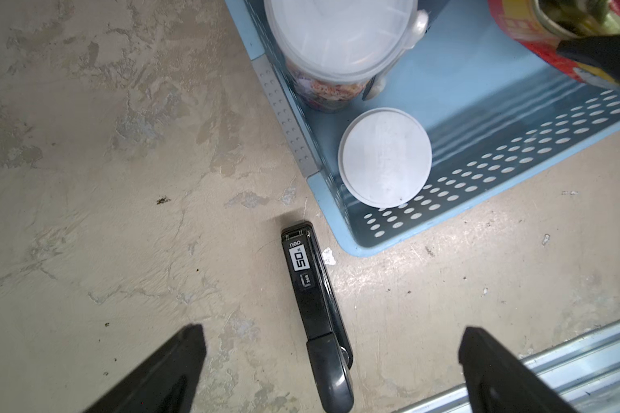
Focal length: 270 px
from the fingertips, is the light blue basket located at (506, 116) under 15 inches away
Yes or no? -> Yes
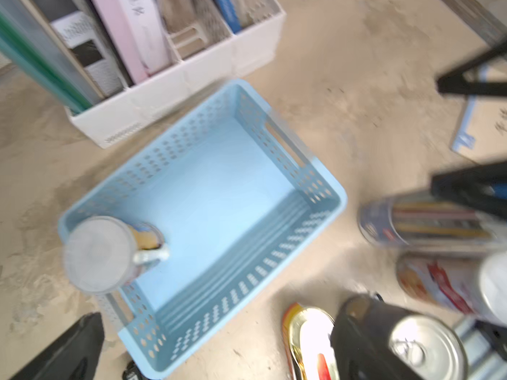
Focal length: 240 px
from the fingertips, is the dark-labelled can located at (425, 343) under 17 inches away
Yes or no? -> Yes
